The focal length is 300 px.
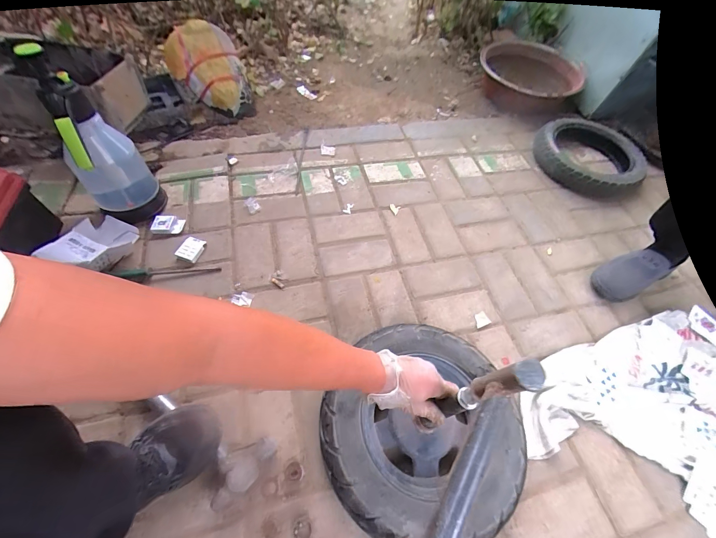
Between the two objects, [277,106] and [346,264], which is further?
[277,106]

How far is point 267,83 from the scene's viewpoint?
4.104ft

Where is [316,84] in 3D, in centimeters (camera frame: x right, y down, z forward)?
(-18.2, -80.5, 132.8)

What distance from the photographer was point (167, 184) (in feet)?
2.746

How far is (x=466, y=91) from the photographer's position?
1416 millimetres

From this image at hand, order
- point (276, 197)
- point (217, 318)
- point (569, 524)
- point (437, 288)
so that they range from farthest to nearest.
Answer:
point (276, 197), point (437, 288), point (569, 524), point (217, 318)

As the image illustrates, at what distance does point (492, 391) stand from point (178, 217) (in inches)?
31.81

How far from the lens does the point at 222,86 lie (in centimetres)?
100.1

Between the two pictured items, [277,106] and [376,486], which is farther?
[277,106]

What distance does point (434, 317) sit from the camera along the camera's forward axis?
706mm

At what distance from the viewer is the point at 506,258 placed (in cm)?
82.1

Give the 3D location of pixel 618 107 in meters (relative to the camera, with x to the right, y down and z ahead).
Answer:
(0.992, -0.616, 1.160)

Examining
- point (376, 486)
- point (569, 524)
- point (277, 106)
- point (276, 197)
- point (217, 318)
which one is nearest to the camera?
point (217, 318)

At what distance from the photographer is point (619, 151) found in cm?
108.0

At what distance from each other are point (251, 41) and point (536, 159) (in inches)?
47.97

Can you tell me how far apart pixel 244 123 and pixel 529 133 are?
41.74 inches

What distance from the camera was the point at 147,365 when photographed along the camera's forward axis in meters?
0.206

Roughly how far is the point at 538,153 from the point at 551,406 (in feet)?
2.689

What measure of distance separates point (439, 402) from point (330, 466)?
0.202 m

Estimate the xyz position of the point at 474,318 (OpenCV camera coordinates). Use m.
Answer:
(0.271, 0.115, 0.708)

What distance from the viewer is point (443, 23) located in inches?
62.98

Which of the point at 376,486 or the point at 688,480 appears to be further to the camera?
the point at 688,480

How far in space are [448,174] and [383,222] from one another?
316mm
